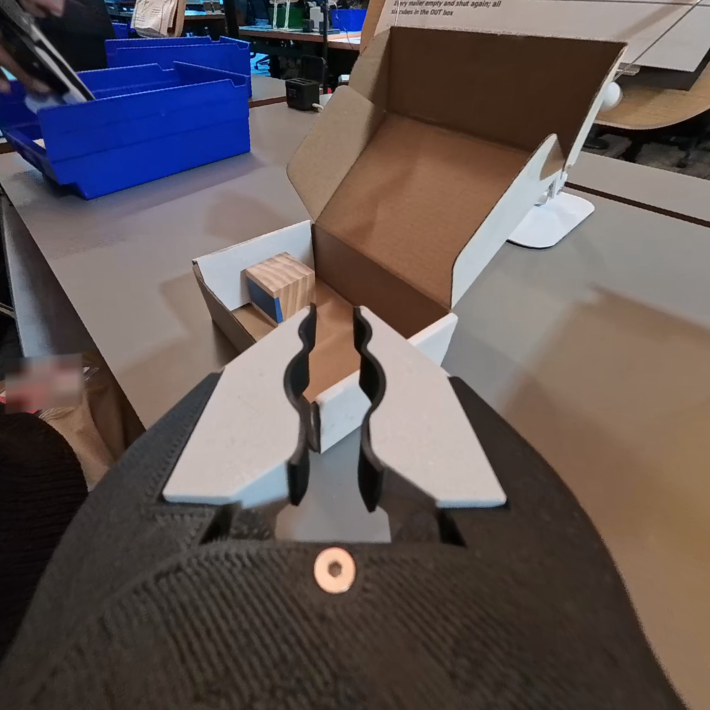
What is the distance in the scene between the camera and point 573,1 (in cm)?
25.1

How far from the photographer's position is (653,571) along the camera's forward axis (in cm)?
17.0

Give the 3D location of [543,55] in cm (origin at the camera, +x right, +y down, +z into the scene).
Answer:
(9.8, -15.6, 17.3)

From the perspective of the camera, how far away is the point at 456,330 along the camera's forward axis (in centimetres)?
27.3

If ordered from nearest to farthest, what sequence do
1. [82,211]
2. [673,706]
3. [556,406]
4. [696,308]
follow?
[673,706] → [556,406] → [696,308] → [82,211]

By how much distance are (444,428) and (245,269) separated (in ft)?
0.74

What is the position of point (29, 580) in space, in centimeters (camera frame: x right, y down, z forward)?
(-17.6, 12.1, 17.8)

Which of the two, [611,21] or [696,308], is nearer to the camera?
[611,21]

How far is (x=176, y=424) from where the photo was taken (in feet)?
0.25

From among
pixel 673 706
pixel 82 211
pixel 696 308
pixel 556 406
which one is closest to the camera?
pixel 673 706

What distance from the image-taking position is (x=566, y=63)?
0.17 meters

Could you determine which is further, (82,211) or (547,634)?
(82,211)

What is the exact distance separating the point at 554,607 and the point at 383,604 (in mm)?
24

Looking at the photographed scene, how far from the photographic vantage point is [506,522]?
0.06m

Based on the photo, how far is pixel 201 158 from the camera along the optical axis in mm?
485

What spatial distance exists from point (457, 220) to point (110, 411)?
0.34m

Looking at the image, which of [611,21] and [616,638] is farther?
[611,21]

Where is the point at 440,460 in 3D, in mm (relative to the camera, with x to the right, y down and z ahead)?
(18, 22, 73)

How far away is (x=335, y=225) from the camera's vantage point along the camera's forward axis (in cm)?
26.6

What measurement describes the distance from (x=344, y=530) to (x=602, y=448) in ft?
0.52

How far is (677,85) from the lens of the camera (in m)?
0.24

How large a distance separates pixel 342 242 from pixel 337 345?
81mm

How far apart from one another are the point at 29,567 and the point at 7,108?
60.0 cm
